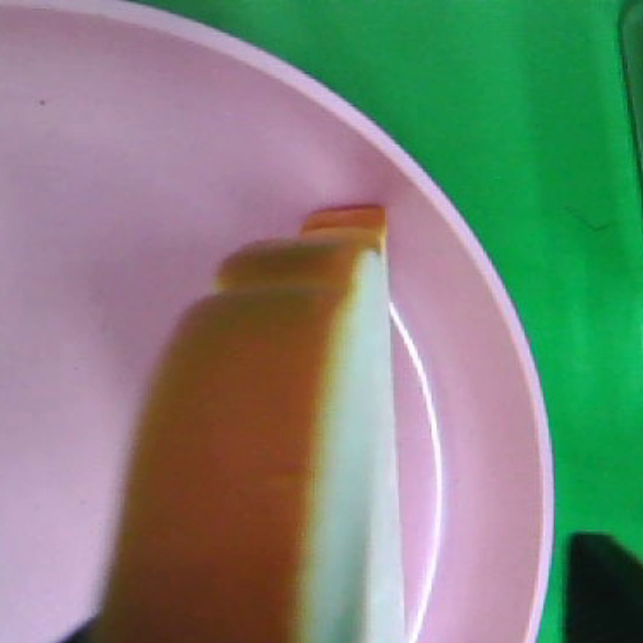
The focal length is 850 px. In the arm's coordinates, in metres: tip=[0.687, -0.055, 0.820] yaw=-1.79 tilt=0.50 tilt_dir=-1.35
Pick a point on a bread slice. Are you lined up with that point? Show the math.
Bread slice: pixel (244, 568)
Where the gripper would land: (219, 460)
Error right in the picture ≈ -0.034 m (measured parallel to the ground, though from here the point appears right of the landing spot)
Error up in the picture ≈ 0.025 m (measured parallel to the ground, though from here the point appears below the landing spot)
Picture right, in the arm's axes = (cos(yaw), sin(yaw)) = (cos(-1.79), sin(-1.79)) = (-0.217, -0.976)
Picture up, in the arm's axes = (-sin(yaw), cos(yaw)) = (0.976, -0.217)
Move = error right * picture right + error up * picture up = -0.034 * (-0.217, -0.976) + 0.025 * (0.976, -0.217) = (0.032, 0.028) m
Goal = tip + move = (0.687, -0.055) + (0.032, 0.028) = (0.719, -0.027) m
Distance to move = sqrt(0.032^2 + 0.028^2) = 0.043 m
Lined up (within 0.02 m)? 0.043 >= 0.02, so no
